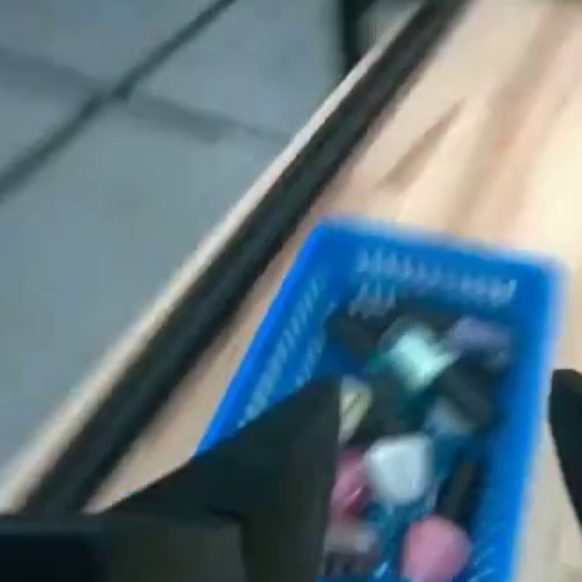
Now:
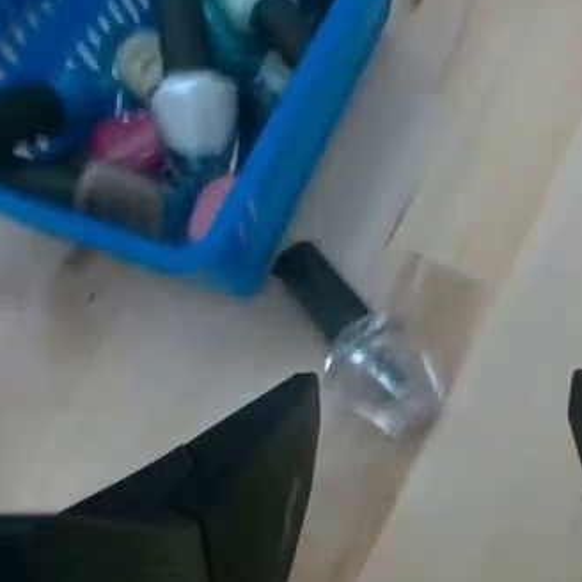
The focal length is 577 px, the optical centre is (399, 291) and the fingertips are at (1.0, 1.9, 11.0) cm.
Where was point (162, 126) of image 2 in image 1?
[369, 484]
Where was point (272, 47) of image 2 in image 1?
[441, 393]
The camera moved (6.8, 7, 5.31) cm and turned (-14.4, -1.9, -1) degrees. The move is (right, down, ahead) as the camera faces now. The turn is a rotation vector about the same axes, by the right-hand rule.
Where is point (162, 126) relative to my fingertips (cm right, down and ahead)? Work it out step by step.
Match in image 1: (369, 484)
Lens distortion: small
Corrected for the turn = (369, 484) rotated by (14.4, 1.9, 1) degrees = (387, 332)
Shift in x = 387 - 162 = 225 px
Pixels from centre = 387 - 399 = -12 px
Depth = (focal length · move right - pixels from centre · move ahead) / shift = (577 · 6.8 - (-12) · 5.31) / 225 = (3923.6 - (-63.72)) / 225 = 3987.32 / 225 = 17.7 cm
Right of the camera = (x - centre x) · depth / focal length = (162 - 399) · 17.7 / 577 = -7.3 cm
Down from the camera = (y - centre y) · depth / focal length = (126 - 291) · 17.7 / 577 = -5.1 cm
Offset = (right, down, depth) - fingertips = (-7.3, -5.1, 17.7) - (1.0, 1.9, 11.0) = (-8.3, -7.0, 6.7) cm
Between the fingers? no
